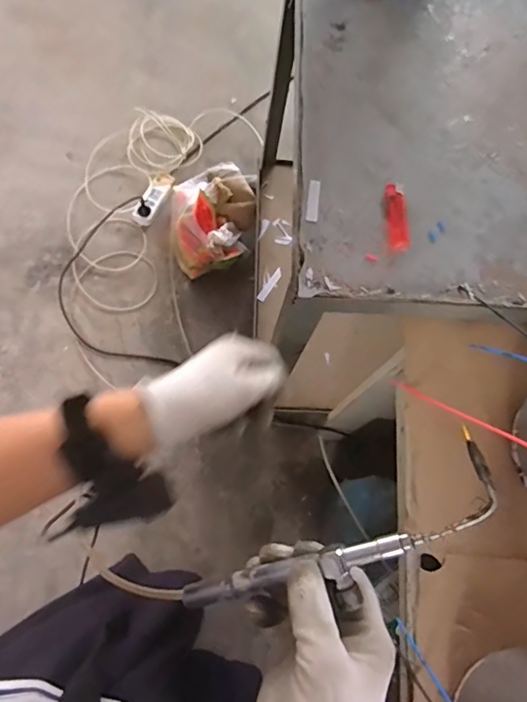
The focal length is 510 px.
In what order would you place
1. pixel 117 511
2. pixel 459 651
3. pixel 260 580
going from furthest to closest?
pixel 459 651 > pixel 117 511 > pixel 260 580

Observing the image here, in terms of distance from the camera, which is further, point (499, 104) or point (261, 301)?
point (261, 301)

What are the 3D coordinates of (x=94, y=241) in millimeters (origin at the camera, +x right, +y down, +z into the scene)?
(-498, -324, 1488)

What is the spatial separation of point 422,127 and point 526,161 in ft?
0.454

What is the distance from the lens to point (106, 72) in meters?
1.748

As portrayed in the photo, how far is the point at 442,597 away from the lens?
526 millimetres

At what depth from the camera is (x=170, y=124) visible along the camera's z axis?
1.653 meters

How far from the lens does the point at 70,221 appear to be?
1531 mm

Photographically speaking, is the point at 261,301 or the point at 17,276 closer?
the point at 261,301

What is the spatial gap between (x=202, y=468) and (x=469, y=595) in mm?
829

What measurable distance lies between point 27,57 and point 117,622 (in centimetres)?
187.0

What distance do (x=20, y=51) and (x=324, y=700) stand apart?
2104 millimetres

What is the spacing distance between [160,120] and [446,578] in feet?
5.211

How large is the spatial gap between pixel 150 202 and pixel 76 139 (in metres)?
0.389

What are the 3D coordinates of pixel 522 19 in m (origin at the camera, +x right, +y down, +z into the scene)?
(0.376, -0.482, 0.744)

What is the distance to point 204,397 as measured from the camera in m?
0.357

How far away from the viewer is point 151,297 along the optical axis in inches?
58.82

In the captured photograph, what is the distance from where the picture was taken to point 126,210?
4.890 feet

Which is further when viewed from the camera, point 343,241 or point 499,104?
point 499,104

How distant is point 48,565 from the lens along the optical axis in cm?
119.4

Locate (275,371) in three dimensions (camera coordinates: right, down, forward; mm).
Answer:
(10, 16, 412)

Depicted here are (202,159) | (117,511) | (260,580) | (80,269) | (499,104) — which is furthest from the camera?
(202,159)

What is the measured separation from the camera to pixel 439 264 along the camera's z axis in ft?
1.939
